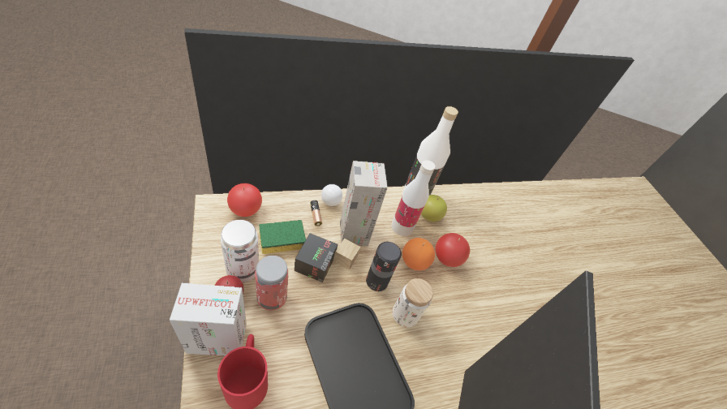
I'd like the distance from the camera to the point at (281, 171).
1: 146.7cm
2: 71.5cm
1

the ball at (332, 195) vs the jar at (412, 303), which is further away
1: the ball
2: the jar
1

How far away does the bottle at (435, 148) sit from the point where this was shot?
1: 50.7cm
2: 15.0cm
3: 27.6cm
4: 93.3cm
4

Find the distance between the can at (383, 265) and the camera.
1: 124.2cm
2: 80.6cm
2

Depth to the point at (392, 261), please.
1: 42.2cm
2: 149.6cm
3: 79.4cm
3

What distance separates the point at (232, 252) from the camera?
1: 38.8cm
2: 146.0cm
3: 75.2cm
3

